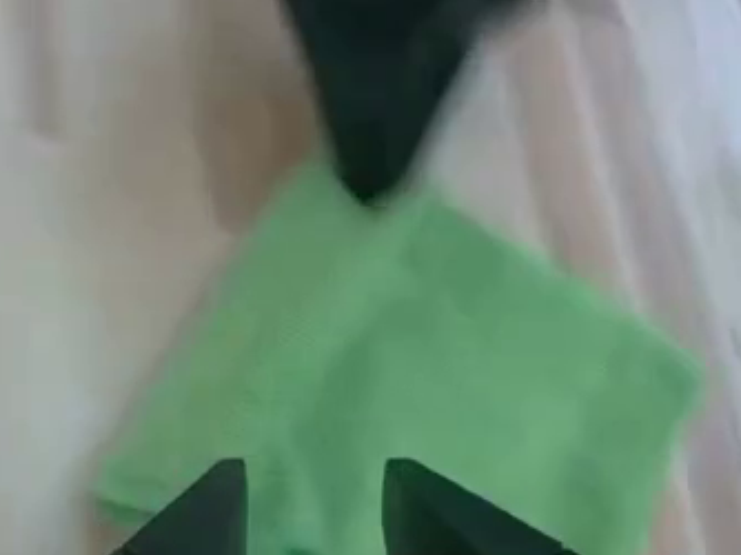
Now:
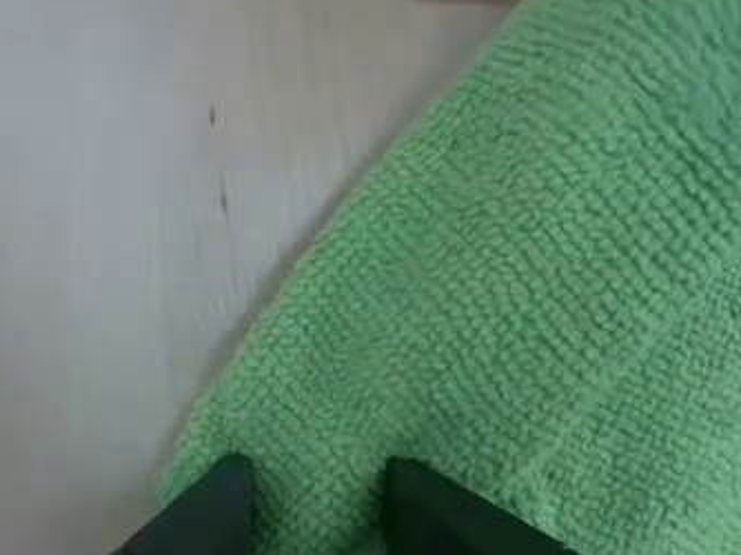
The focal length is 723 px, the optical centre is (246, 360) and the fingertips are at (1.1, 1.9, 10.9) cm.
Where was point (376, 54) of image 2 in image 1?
[183, 264]
